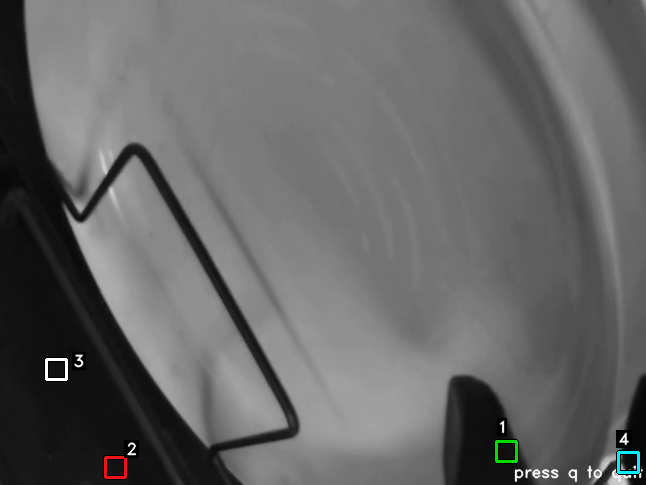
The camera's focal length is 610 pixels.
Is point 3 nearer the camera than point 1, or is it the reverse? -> Point 1
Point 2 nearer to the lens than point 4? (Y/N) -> N
